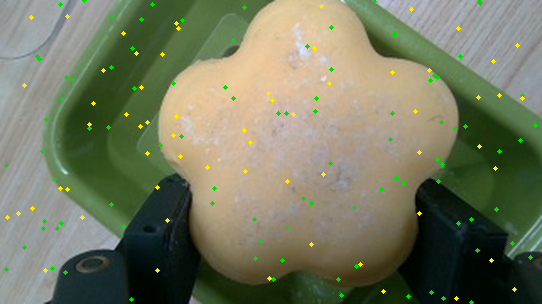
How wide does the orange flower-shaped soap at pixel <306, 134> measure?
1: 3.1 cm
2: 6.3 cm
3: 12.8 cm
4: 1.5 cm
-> 2
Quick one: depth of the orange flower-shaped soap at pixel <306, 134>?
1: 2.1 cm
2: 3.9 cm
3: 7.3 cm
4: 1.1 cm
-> 3
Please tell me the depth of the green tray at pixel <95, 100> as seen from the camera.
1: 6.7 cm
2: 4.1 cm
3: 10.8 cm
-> 3
